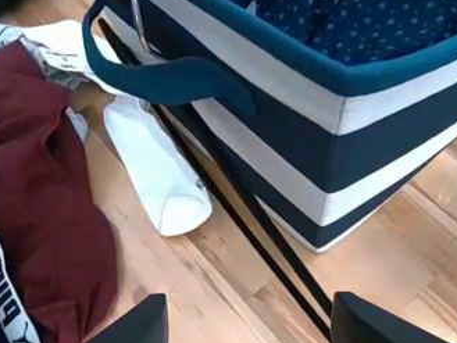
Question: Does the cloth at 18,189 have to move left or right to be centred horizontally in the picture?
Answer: right

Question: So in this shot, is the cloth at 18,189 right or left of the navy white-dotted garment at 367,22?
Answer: left

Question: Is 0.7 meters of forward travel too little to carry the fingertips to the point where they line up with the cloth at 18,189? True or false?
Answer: False

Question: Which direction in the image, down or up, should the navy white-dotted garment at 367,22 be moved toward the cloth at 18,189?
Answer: down

